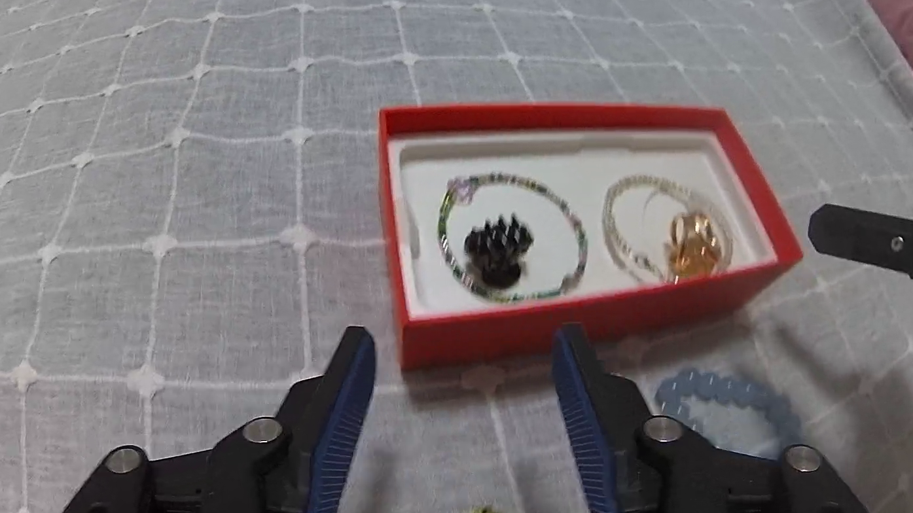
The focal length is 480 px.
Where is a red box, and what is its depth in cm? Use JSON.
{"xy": [524, 327], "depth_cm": 16.3}
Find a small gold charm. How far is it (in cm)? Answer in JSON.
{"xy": [695, 250], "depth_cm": 18.9}
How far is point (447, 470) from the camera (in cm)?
16.3
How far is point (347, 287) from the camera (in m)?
0.204
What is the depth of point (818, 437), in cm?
17.6
